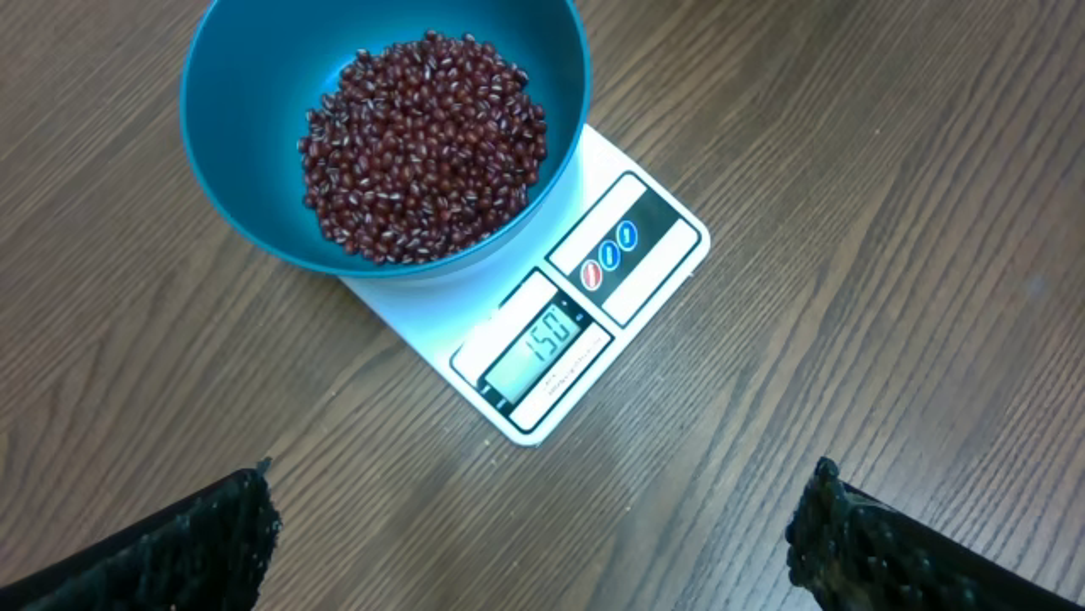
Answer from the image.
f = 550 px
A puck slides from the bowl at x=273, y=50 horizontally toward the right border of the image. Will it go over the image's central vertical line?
yes

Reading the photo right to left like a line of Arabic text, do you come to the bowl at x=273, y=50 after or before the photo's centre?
after

